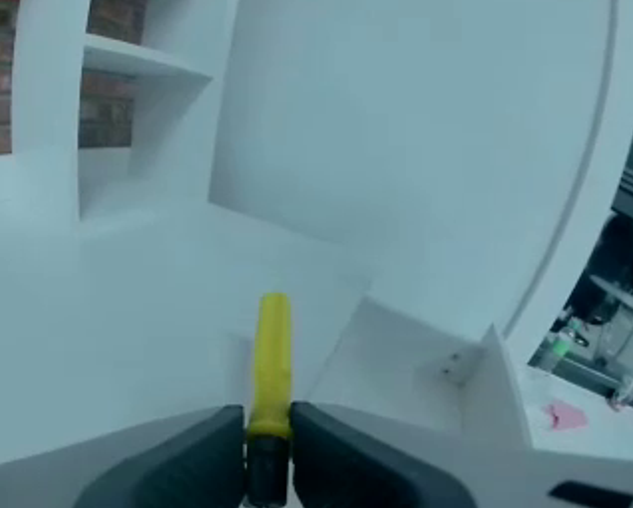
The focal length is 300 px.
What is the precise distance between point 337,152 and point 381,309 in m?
0.47

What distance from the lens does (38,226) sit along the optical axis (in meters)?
0.30

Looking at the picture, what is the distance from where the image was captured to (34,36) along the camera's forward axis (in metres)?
0.26

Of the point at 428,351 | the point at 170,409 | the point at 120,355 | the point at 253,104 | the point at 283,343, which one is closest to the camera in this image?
the point at 283,343

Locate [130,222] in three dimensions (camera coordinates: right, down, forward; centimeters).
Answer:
(-27.3, -5.0, 39.0)

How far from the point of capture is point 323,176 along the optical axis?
0.81 m

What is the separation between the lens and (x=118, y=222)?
1.235 ft

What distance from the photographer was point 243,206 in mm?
917

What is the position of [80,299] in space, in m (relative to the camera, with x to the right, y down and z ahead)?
(-0.210, 0.040, 0.218)

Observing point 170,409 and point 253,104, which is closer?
point 170,409

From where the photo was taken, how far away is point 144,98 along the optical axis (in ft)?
1.75

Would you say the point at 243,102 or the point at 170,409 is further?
the point at 243,102

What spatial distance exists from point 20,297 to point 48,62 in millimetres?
314

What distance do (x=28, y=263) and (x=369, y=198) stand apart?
729mm

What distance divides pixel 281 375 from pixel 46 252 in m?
0.33

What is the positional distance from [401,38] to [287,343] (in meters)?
0.80

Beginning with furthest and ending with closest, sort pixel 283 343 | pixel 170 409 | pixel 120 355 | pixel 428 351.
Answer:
1. pixel 428 351
2. pixel 120 355
3. pixel 170 409
4. pixel 283 343

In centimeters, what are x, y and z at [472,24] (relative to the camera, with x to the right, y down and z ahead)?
(38.2, -53.3, 58.9)

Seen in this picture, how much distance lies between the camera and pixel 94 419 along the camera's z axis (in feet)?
0.44

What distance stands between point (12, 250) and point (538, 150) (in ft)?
3.22

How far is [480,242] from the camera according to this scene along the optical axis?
0.73m

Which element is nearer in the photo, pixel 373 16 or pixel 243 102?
pixel 373 16

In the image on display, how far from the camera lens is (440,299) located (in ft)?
2.64
